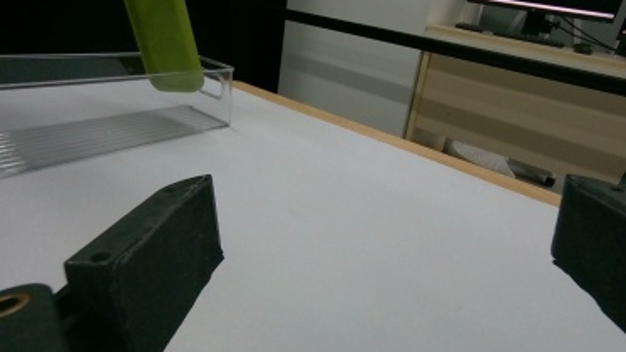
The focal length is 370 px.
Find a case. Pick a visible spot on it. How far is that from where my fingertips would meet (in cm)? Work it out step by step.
Where the fingertips would meet: at (382, 186), depth ≈ 11.2 cm
Case: at (159, 22), depth ≈ 38.8 cm
Forward = object depth - fingertip depth = 38.8 - 11.2 = 27.6 cm
Right of the fingertips ≈ -21.7 cm
Down from the fingertips ≈ -16.0 cm
Total distance = sqrt(forward^2 + right^2 + down^2) = sqrt(27.6^2 + (-21.7)^2 + (-16.0)^2) = 38.6 cm
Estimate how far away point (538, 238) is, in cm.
32.7
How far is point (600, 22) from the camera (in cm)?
144.3
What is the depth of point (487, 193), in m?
0.40
